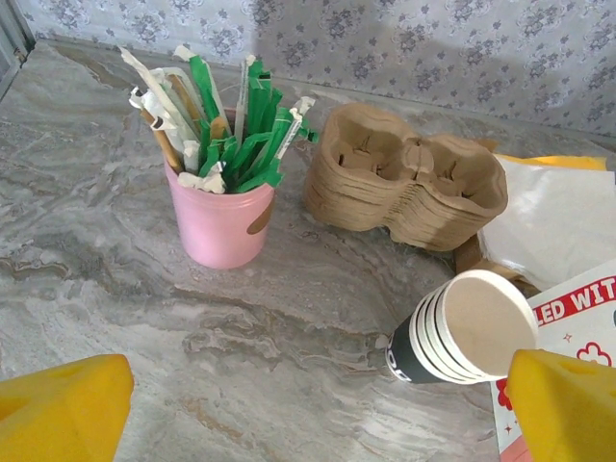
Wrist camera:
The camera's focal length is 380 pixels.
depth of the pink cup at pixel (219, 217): 348 millimetres
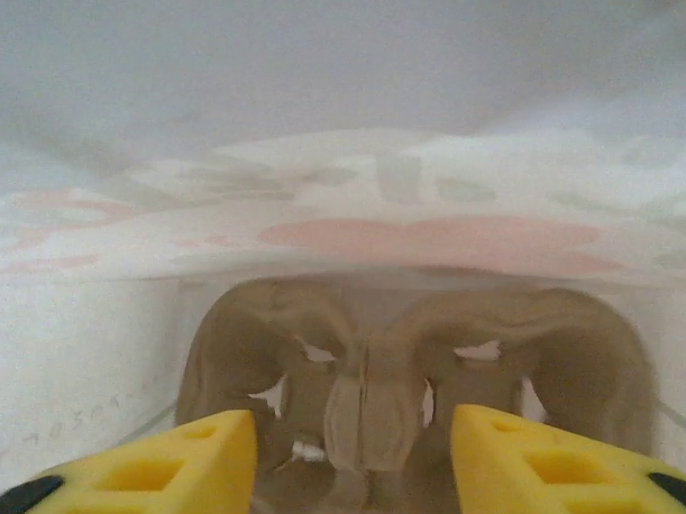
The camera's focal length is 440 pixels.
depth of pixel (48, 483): 63 millimetres
